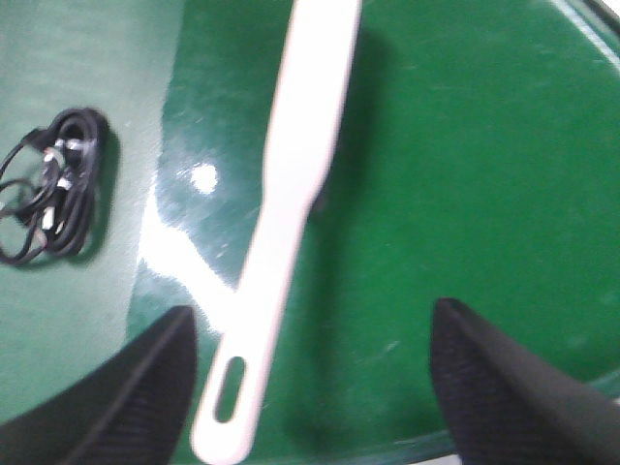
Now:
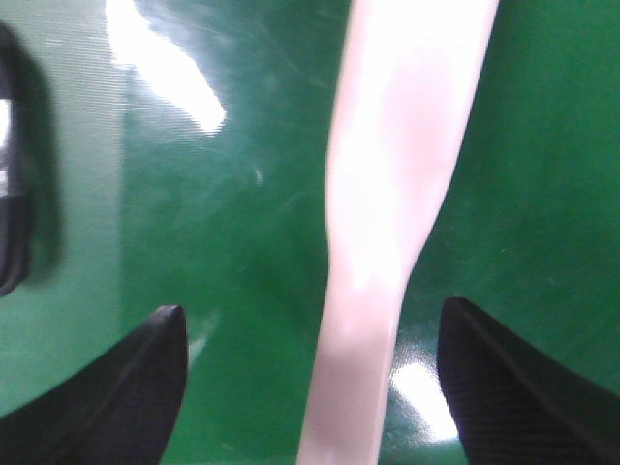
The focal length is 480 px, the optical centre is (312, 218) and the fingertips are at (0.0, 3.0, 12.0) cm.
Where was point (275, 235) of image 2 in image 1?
[241, 233]
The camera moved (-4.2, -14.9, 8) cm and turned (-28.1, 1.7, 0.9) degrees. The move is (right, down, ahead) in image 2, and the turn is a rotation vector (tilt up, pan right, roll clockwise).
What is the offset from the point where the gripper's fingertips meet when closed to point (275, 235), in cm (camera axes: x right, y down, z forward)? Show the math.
Same point in image 1: (241, 233)
Lens distortion: small
Without the rotation = (241, 233) rotated by (28.1, -1.7, -0.9) degrees = (215, -18)
Disparity in y = -18 - 235 = -253 px
Pixels from centre = -18 - 218 = -236 px
Depth = (focal length * move down - pixels from centre * move ahead) / disparity = (480 * (-14.9) - (-236) * 8) / (-253) = (-7152 - (-1888)) / (-253) = -5264 / (-253) = 20.8 cm
Right of the camera = (x - centre x) * depth / focal length = (275 - 312) * 20.8 / 480 = -1.6 cm
Down from the camera = (y - centre y) * depth / focal length = (235 - 218) * 20.8 / 480 = 0.7 cm
From the fingertips = (right, down, depth) - fingertips = (-1.6, 0.7, 20.8) - (0.0, 3.0, 12.0) = (-1.6, -2.3, 8.8) cm
Is that point where the fingertips would close? no
